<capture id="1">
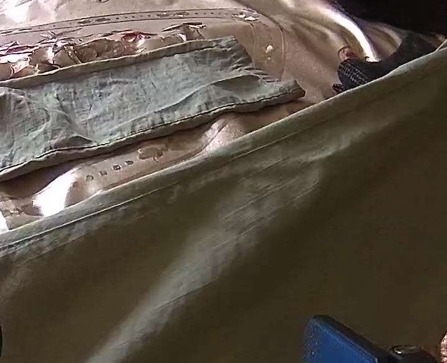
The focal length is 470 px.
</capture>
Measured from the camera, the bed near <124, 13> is 59.0 cm away.
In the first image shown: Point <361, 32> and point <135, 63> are 27.9 cm apart.
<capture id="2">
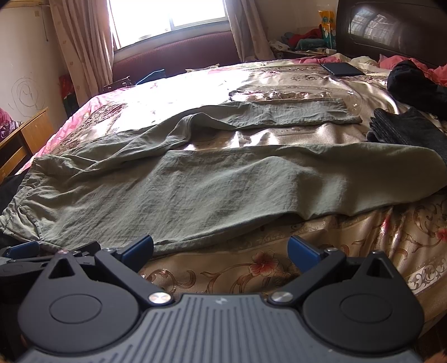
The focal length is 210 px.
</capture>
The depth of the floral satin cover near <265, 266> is 19.3 cm.
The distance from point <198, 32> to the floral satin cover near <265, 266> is 247.3 cm.
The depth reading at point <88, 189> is 32.4 cm.
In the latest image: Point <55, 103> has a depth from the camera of 173.1 cm.
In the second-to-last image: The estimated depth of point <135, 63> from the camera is 44.2 cm.
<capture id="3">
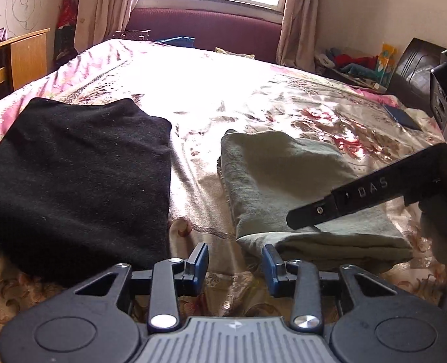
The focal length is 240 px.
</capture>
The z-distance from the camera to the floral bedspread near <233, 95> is 59.6 cm.
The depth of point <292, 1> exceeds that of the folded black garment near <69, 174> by 152.6 cm.
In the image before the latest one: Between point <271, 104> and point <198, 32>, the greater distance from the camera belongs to point <198, 32>.
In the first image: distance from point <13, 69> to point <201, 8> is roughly 26.6 cm
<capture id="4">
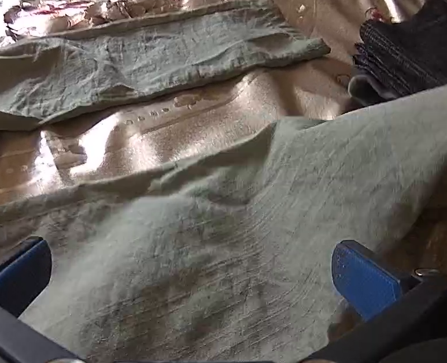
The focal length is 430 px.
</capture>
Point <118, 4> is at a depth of 47.1 cm.
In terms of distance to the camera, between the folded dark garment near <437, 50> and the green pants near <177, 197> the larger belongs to the folded dark garment.
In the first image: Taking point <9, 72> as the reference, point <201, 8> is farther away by 16.1 cm.
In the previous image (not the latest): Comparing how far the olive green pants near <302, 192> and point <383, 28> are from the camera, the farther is point <383, 28>.
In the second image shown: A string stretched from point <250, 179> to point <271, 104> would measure 30.4 cm.
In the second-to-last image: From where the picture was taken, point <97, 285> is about 7.8 cm away.
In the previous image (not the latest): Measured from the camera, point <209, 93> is 57.2 cm away.
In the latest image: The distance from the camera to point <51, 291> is 20.5 cm.
